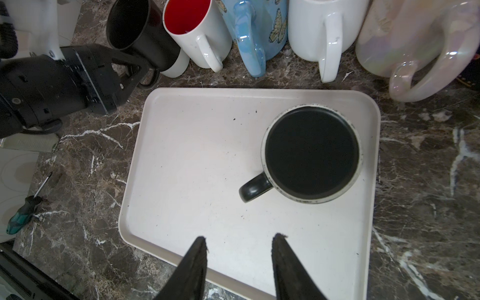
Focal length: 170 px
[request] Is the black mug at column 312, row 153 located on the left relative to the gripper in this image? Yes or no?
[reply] no
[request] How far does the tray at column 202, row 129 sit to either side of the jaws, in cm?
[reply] left: 6.1 centimetres
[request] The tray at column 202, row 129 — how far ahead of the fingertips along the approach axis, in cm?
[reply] 21.2 centimetres
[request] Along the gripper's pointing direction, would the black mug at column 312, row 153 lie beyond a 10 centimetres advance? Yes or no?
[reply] no
